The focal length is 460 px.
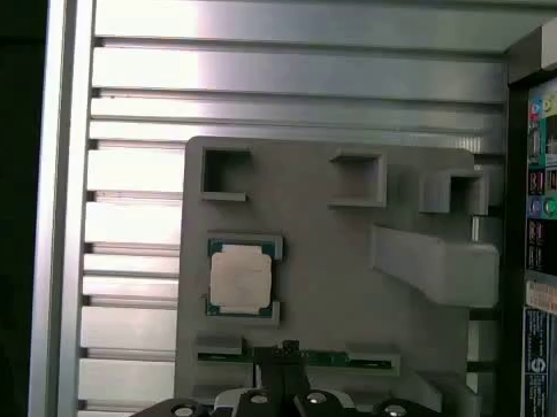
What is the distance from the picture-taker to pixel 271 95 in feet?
1.15

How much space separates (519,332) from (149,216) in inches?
11.29

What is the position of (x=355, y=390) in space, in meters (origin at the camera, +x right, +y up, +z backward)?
(0.056, -0.134, -0.347)

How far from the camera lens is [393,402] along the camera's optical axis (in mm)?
114

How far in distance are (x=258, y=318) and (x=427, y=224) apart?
0.14 m

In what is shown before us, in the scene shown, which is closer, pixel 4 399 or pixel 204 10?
pixel 204 10

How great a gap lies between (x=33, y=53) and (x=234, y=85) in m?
1.05

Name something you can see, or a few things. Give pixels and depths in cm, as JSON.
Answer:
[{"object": "chip", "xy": [239, 277], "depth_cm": 32.7}]

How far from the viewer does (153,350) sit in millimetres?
346

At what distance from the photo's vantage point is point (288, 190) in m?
0.34

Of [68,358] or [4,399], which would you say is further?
[4,399]

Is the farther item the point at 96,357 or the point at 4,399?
the point at 4,399

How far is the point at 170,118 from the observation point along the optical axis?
34.5 cm

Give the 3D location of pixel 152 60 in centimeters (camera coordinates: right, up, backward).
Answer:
(-9.7, 11.5, -34.2)

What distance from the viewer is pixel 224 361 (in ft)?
1.05

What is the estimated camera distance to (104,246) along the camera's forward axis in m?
0.34

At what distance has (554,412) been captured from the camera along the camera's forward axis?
1.103 ft

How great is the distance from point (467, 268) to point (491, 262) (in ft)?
0.04
